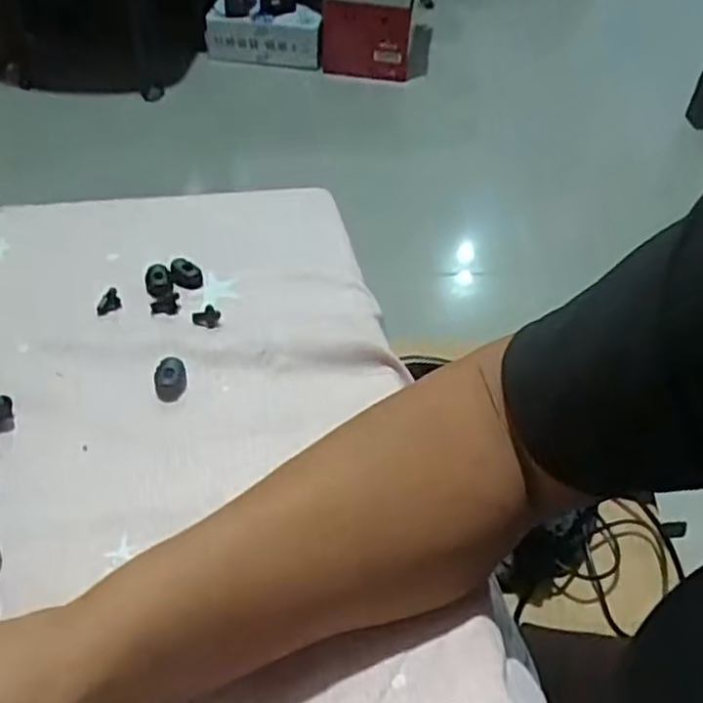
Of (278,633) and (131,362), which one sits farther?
(131,362)

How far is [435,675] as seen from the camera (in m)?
0.31

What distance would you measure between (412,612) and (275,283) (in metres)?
0.24

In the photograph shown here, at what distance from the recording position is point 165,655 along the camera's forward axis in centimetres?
25.3

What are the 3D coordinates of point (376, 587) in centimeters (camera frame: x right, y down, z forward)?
(1.0, 9.8, 29.8)

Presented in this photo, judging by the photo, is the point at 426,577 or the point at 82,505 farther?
the point at 82,505

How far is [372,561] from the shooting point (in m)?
0.29

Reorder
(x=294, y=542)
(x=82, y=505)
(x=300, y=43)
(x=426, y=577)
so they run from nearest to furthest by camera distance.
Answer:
(x=294, y=542), (x=426, y=577), (x=82, y=505), (x=300, y=43)

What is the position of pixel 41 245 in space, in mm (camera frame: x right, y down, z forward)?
(-213, -73, 494)

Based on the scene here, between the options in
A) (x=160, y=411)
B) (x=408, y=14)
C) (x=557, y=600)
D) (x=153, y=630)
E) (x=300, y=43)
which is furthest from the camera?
(x=408, y=14)

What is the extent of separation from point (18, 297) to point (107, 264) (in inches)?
2.36

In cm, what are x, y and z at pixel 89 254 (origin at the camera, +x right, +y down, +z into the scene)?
(-17.8, -6.6, 48.9)

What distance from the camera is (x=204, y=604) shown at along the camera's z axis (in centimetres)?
25.9

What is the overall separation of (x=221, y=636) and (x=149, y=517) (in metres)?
0.10

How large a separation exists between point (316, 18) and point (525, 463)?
73.99 inches

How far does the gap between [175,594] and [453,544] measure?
4.70 inches

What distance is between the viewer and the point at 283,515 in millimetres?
281

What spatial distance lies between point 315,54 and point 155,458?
65.54 inches

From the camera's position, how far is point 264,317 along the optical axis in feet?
1.49

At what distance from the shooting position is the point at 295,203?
1.786 ft

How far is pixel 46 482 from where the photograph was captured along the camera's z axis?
360 millimetres

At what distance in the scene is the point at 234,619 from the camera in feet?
0.88

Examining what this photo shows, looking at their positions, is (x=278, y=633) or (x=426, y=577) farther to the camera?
(x=426, y=577)
